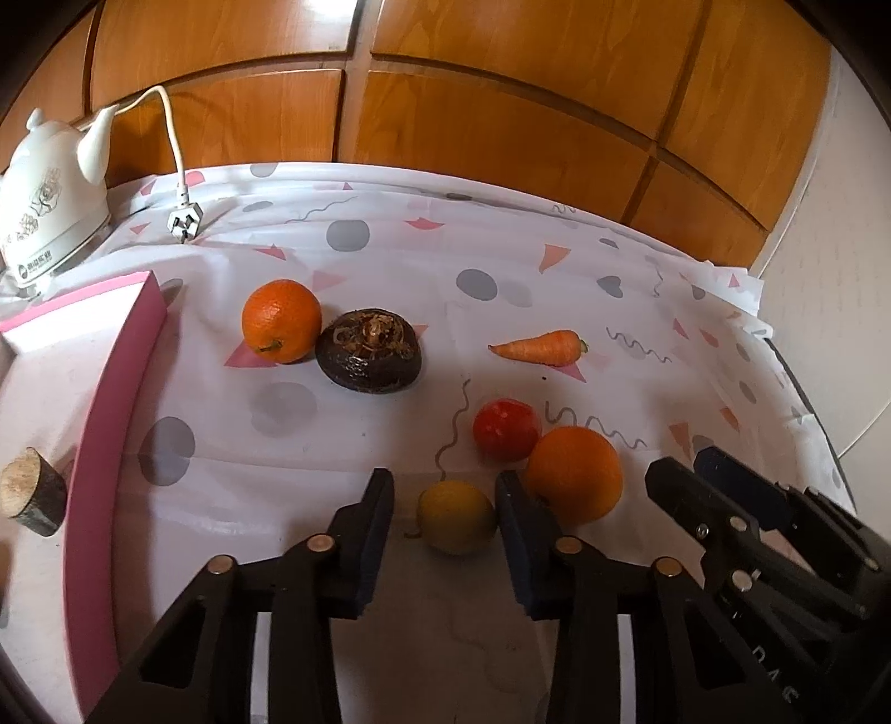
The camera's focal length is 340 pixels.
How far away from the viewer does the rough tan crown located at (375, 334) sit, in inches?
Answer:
Approximately 5.7 in.
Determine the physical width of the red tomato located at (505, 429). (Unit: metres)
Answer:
Approximately 0.028 m.
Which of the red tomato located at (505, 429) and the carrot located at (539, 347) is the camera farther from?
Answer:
The carrot.
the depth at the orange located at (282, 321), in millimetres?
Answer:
Approximately 132 mm.
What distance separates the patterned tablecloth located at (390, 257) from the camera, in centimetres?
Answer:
Approximately 22.8 cm.
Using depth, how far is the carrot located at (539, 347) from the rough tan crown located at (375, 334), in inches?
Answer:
Approximately 3.8 in.
